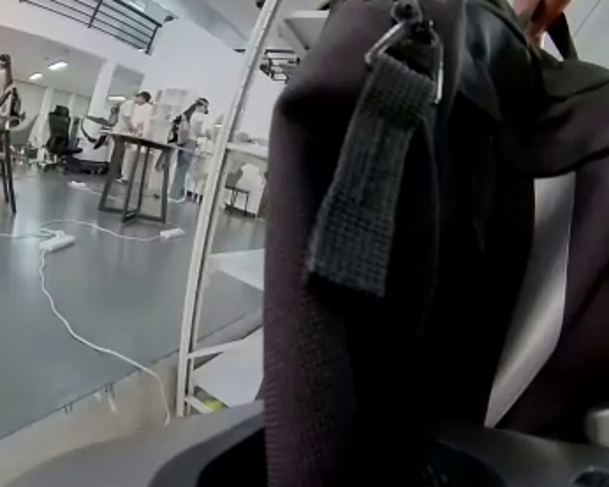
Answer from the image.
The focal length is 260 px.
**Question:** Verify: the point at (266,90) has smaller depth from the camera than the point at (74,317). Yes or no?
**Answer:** No.

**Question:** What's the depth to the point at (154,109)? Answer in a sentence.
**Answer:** The depth of the point at (154,109) is 4.87 meters.

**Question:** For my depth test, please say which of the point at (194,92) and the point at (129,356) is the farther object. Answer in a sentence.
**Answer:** Comparing how far the point at (194,92) and the point at (129,356) are from the camera, the farther is the point at (194,92).

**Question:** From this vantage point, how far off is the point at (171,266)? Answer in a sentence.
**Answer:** In camera coordinates, the point at (171,266) has a depth of 1.65 meters.

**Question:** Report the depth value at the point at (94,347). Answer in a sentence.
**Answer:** In camera coordinates, the point at (94,347) has a depth of 0.75 meters.

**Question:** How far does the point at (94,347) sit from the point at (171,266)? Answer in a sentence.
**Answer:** In the real scene, the point at (171,266) and the point at (94,347) are separated by 0.93 meters, point to point.

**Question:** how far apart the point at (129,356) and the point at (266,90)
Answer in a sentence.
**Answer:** A string stretched from the point at (129,356) to the point at (266,90) would measure 4.57 meters.

